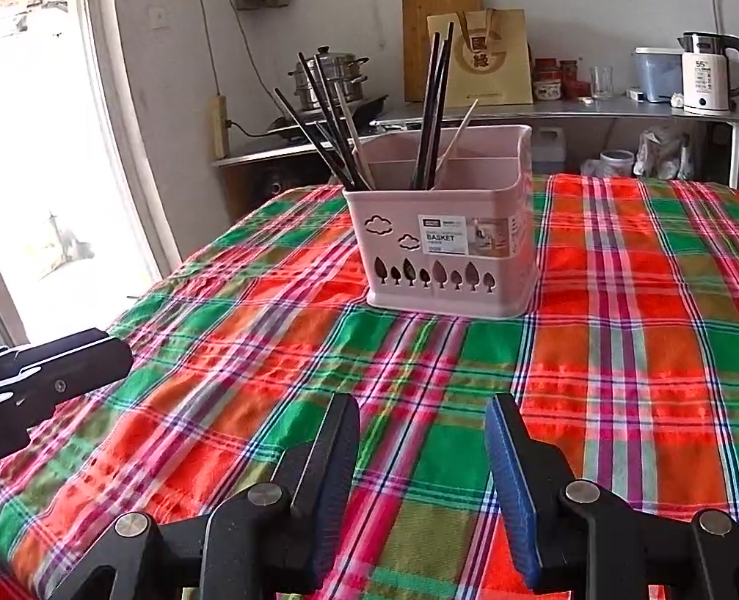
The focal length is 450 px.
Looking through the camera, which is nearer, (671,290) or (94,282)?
(671,290)

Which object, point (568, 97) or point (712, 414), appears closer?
point (712, 414)

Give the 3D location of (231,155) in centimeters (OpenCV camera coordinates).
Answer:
(-51.9, -52.6, 155.8)

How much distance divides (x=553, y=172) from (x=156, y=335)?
1.41m

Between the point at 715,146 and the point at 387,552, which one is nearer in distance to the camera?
the point at 387,552

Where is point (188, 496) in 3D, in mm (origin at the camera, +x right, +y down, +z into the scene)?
(-120, 126, 257)

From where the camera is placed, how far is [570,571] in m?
0.06

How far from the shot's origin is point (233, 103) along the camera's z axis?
62.41 inches

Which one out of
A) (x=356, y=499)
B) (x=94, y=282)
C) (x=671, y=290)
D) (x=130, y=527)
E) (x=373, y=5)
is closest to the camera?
(x=130, y=527)

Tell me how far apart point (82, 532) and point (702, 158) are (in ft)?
6.00

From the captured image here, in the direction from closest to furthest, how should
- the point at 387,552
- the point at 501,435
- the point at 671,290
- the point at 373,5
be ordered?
the point at 501,435, the point at 387,552, the point at 671,290, the point at 373,5

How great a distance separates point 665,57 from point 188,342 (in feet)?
4.85

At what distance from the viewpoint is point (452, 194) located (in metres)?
0.32

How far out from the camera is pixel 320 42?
1.65m

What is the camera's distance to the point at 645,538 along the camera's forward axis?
0.06m

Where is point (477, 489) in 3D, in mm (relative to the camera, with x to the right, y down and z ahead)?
(57, 104, 225)

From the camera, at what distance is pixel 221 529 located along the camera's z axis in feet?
0.22

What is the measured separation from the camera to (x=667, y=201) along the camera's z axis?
48.7 cm

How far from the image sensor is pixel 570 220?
49.4 centimetres

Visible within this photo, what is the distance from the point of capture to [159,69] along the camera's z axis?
4.153 feet

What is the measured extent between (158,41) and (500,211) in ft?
4.86

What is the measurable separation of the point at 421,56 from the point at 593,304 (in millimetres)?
1485

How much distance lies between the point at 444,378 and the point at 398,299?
4.30 inches
